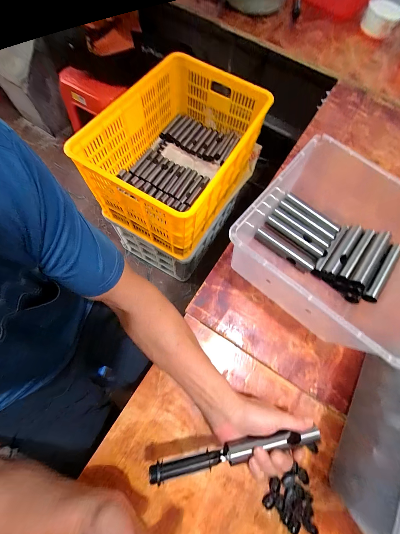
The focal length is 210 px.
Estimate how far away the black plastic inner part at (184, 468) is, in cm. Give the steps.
Edge pixels: (148, 476), (221, 453)
Actual span ≈ 10.3 cm
Span in the image = sqrt((221 - 148)^2 + (476 - 453)^2) = 77 px
Depth = focal length * actual span / span in the image = 210 * 10.3 / 77 = 28.1 cm
